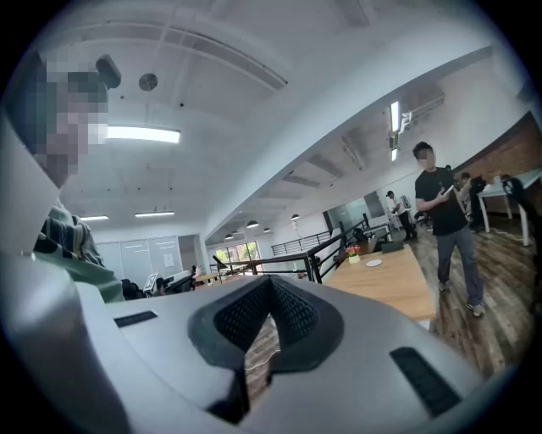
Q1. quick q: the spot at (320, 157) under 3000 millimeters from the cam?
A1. no

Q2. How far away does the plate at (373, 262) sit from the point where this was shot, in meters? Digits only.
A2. 1.014

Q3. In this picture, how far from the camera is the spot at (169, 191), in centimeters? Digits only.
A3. 368.6

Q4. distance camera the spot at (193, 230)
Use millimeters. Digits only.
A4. 4707

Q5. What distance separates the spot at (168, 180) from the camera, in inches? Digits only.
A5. 125.4

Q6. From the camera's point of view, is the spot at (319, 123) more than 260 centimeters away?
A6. no

